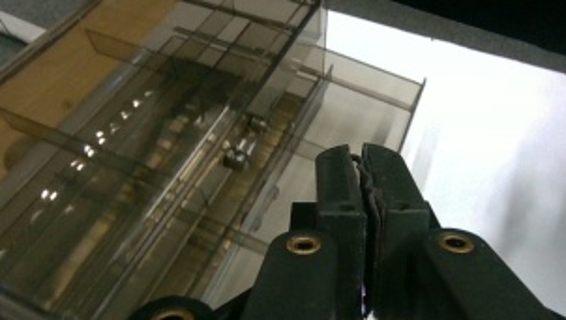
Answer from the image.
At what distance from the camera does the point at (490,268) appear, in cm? 6.3 centimetres
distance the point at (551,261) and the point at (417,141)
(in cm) 12.5 centimetres
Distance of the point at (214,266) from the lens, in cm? 21.8 centimetres
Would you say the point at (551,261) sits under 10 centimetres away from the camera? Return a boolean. False
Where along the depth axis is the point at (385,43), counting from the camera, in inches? 15.0 inches
